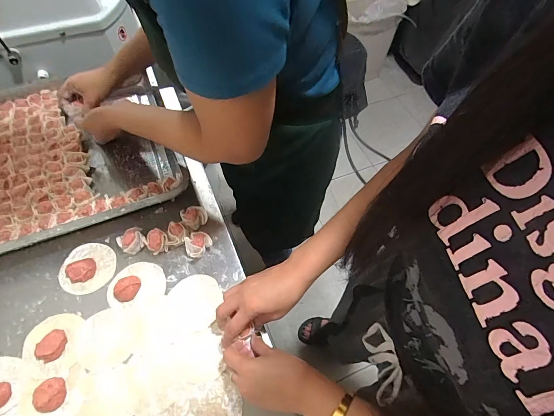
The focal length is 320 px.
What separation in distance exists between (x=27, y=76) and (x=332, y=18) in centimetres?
77.3

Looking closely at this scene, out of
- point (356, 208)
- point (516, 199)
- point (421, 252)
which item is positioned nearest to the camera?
point (516, 199)

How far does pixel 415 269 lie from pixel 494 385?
0.083 meters

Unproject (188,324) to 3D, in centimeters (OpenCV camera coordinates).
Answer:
(-12.9, 17.0, 46.6)

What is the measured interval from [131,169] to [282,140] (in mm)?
306

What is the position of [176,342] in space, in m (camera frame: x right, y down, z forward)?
(-0.142, 0.190, 0.453)

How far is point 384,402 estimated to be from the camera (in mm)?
374

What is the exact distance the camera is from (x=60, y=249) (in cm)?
52.2

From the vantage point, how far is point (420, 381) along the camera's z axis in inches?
12.08

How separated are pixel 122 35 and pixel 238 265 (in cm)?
66.7

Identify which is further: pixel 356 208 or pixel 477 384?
pixel 356 208

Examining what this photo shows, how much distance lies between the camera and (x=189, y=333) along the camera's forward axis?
460 mm

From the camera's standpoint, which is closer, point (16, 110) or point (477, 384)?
point (477, 384)

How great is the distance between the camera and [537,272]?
0.158 m

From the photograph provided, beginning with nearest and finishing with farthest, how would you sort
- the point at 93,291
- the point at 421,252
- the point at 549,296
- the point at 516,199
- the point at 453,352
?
the point at 549,296 → the point at 516,199 → the point at 453,352 → the point at 421,252 → the point at 93,291

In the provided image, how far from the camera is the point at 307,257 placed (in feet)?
1.362

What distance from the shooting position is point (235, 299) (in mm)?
417

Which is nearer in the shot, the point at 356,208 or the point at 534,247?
the point at 534,247

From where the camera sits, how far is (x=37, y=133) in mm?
600

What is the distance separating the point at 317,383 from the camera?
0.353m

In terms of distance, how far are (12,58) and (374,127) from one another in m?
1.660

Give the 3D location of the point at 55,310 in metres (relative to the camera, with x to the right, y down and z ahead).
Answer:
(-0.327, 0.151, 0.473)

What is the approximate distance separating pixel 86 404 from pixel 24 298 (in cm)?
19.3
